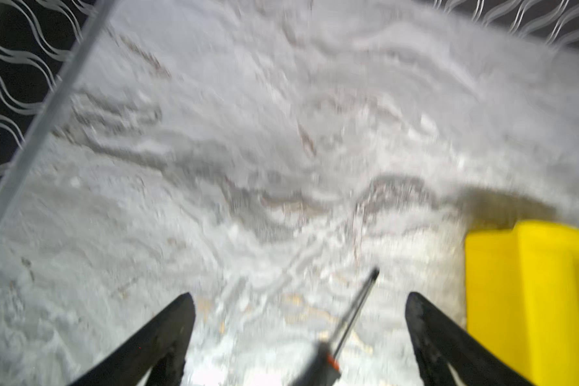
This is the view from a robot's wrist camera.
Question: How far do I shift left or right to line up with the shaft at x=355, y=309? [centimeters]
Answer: right by 6.2

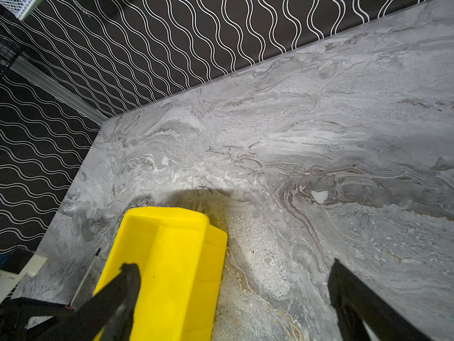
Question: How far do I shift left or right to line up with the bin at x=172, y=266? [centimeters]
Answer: left by 10.5

